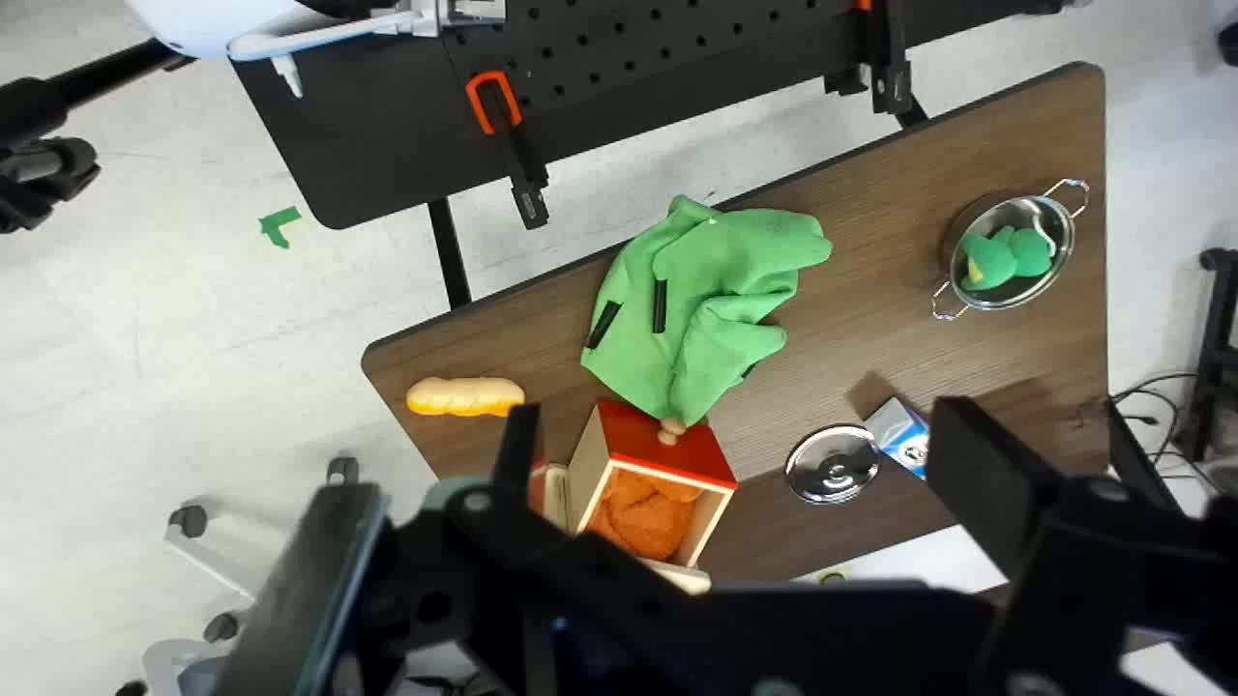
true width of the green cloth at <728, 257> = 15.7 cm.
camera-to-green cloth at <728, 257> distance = 55.0 cm.
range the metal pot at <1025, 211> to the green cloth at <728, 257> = 24.6 cm.
